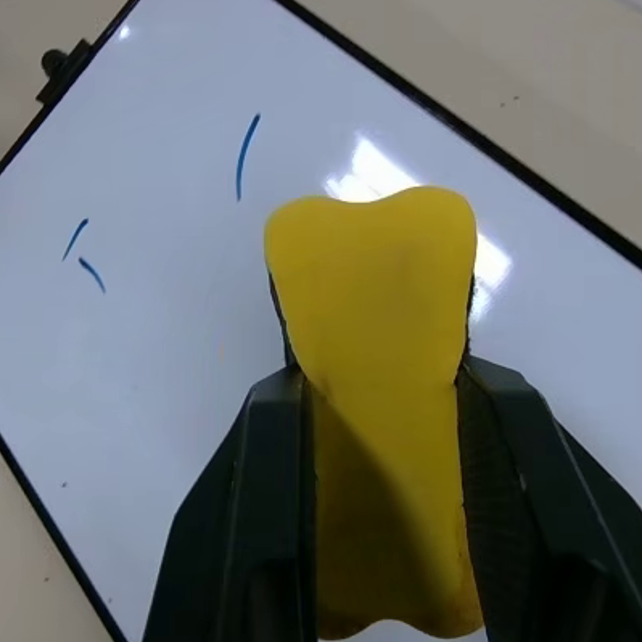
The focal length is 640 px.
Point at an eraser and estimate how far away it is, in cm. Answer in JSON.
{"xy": [375, 407], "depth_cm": 9.3}
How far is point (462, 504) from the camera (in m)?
0.091
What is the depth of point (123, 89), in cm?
25.4
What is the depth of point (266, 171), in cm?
22.7
